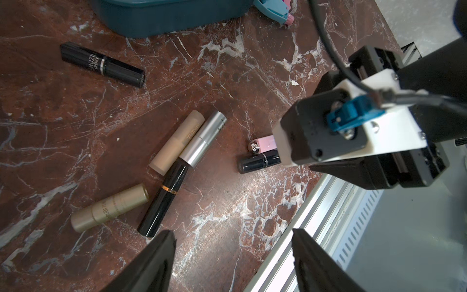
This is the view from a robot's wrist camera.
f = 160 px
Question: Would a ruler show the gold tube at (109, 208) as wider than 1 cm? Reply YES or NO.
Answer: YES

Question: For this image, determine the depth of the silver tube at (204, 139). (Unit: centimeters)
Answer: 20.3 cm

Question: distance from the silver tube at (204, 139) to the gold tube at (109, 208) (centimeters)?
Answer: 11.7 cm

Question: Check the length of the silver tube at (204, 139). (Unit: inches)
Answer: 2.9 in

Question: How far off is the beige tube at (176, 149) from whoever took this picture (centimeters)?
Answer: 19.3 cm

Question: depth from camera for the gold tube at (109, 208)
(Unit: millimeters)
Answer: 162 mm

